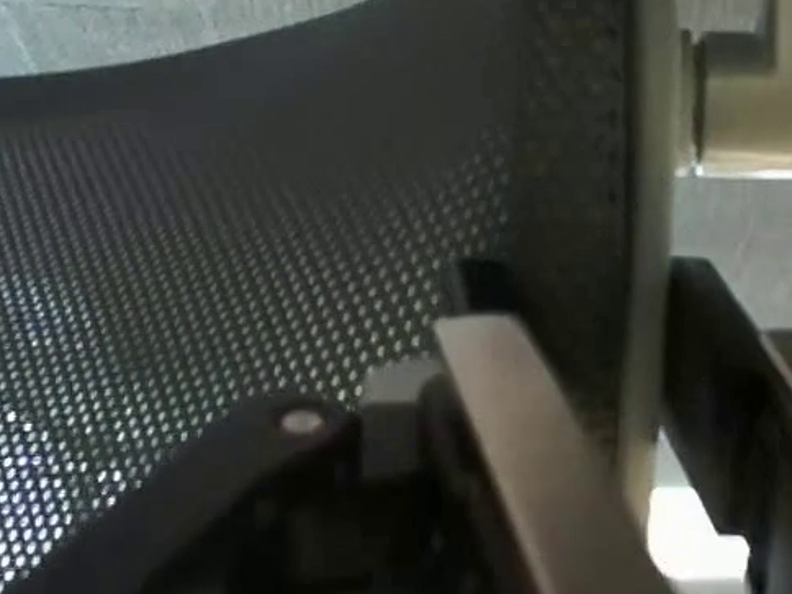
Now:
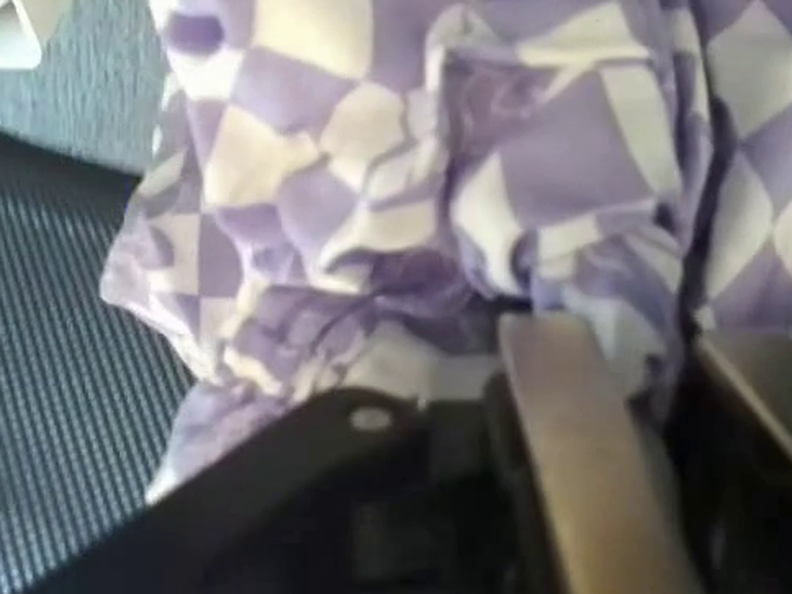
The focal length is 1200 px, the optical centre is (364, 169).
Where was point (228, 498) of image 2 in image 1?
on the gripper
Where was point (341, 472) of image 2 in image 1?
on the gripper
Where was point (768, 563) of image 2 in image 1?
on the gripper
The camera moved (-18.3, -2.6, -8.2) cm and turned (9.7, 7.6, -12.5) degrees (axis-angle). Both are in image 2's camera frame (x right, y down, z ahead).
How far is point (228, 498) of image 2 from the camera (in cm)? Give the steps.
Match in image 1: it moves with the camera, so can't triangulate
Depth by eye ≈ 10.4 cm
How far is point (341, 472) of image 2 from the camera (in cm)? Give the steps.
Match in image 1: it moves with the camera, so can't triangulate
Depth by eye ≈ 10.9 cm
